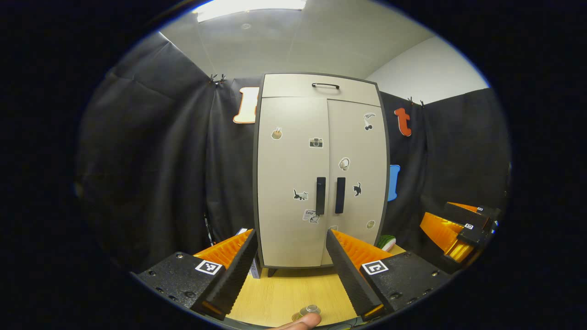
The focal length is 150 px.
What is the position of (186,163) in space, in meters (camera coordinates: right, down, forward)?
(-0.568, -0.025, 0.629)

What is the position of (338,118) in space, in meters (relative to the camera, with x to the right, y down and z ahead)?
(0.167, -0.205, 0.493)

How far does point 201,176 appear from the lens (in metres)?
0.760

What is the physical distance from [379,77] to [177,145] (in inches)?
98.02

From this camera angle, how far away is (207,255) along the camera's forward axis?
7.8 centimetres

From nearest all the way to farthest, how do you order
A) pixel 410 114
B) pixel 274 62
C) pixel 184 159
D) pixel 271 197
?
pixel 271 197, pixel 184 159, pixel 410 114, pixel 274 62

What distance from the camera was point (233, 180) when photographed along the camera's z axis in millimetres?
857

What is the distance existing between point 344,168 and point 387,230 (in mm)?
851

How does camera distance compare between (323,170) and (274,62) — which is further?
(274,62)

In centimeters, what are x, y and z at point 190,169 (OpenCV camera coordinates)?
(-56.4, 1.4, 66.3)

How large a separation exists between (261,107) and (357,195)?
0.505 meters

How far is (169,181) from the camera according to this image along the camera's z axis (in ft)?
1.631

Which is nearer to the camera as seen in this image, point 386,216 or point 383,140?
point 383,140

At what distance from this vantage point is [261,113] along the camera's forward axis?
488 mm

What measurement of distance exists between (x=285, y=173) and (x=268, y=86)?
393mm

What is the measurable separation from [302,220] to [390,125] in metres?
0.903

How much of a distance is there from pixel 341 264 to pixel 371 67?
2.357 metres

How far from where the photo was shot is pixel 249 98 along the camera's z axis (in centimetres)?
81.9

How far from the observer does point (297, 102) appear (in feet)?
1.617

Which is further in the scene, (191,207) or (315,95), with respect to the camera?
(191,207)

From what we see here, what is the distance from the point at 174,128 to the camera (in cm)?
50.9

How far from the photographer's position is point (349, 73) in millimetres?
1620

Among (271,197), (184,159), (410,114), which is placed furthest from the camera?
(410,114)
